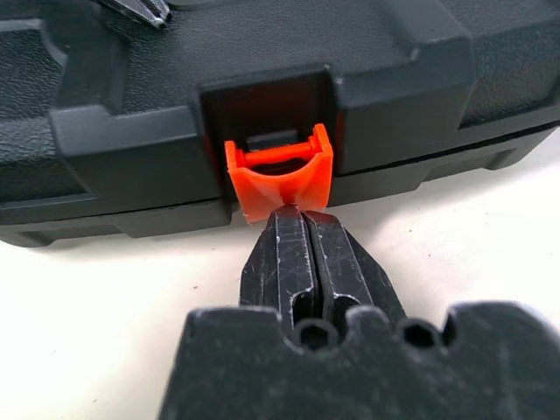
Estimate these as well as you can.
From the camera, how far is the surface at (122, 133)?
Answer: 7.6 centimeters
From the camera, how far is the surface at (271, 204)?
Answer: 9.2 centimeters
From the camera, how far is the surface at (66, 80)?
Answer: 8.3 centimeters
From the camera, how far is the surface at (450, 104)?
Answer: 8.1 centimeters
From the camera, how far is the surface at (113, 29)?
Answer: 9.7 centimeters
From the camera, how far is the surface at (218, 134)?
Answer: 8.5 centimeters
